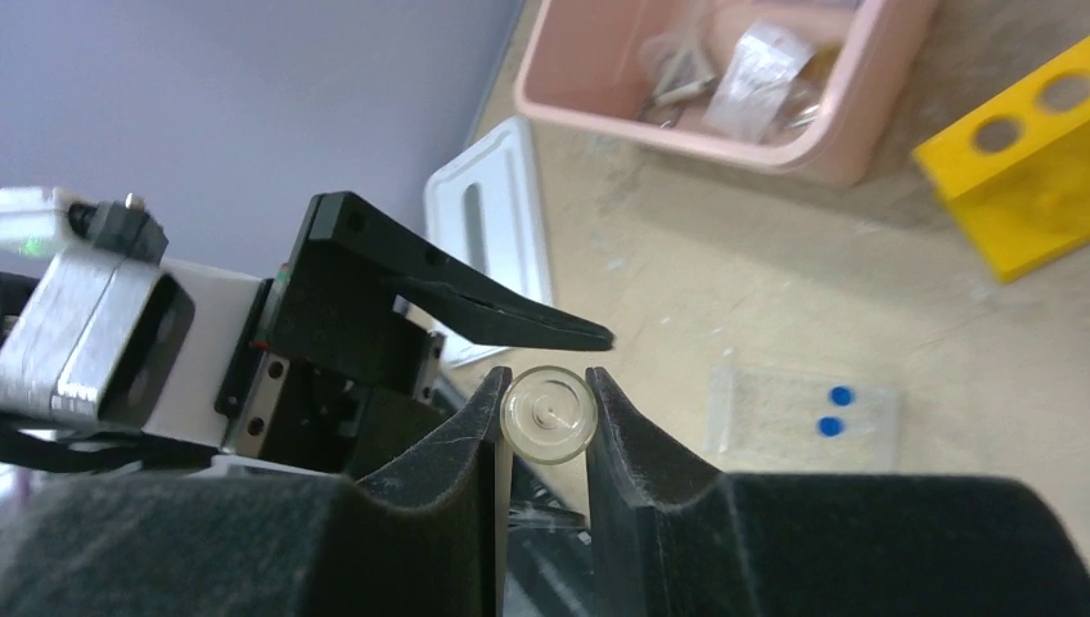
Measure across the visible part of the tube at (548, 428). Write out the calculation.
Physical size: about 2.0 cm
Opposite edges: (548, 365), (548, 464)
Size in pixels = 464 - 365 = 99 px
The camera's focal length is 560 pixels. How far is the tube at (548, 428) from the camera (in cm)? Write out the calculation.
Distance from the camera = focal length * physical size / size in pixels = 560 * 2.0 / 99 = 11.3 cm
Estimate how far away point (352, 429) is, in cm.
21.5
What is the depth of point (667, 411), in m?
0.525
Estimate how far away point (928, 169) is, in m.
0.320
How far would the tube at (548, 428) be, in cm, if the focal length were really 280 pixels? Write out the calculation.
Distance from the camera = focal length * physical size / size in pixels = 280 * 2.0 / 99 = 5.7 cm
